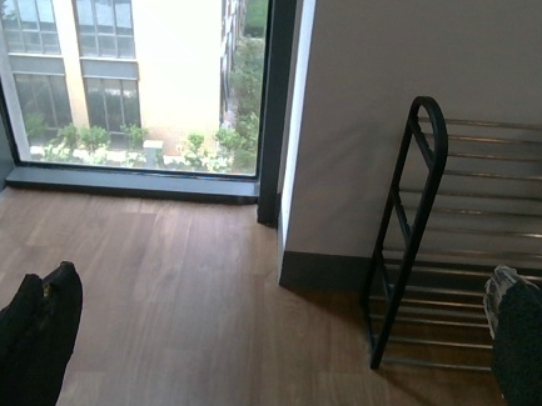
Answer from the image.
What's the distance between the point at (x=234, y=23) and the point at (x=278, y=377)?
A) 0.519 m
B) 0.782 m
C) 1.178 m
B
What is the direct line distance between the point at (x=142, y=246) and the point at (x=278, y=43)?
A) 0.576 m
B) 0.389 m
A
closer to camera: the point at (x=278, y=377) or the point at (x=152, y=133)?
A) the point at (x=278, y=377)
B) the point at (x=152, y=133)
A
